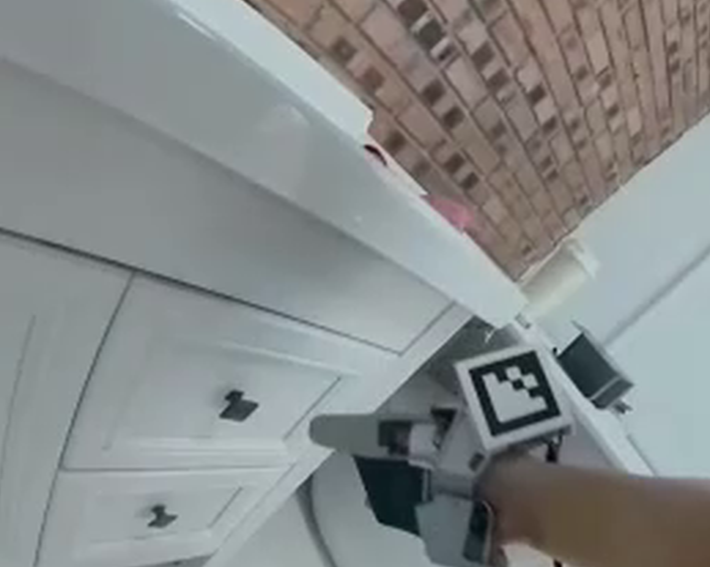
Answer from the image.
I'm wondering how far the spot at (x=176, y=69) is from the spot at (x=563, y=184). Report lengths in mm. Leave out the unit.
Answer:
1517
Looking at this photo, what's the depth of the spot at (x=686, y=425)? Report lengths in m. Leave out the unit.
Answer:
1.07
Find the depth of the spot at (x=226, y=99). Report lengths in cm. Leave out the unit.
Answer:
23
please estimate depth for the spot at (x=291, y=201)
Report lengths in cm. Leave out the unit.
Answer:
30
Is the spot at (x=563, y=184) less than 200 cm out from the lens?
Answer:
Yes.
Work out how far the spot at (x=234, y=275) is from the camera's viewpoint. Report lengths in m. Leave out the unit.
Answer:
0.34
